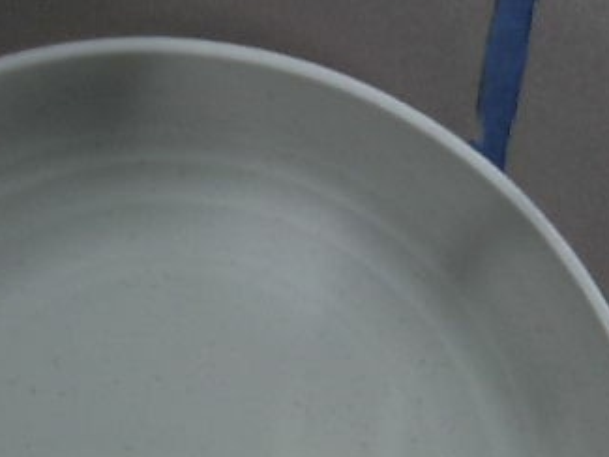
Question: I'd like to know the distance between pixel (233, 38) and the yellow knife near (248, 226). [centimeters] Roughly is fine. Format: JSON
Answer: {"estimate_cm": null}

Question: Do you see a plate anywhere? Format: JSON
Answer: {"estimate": true}

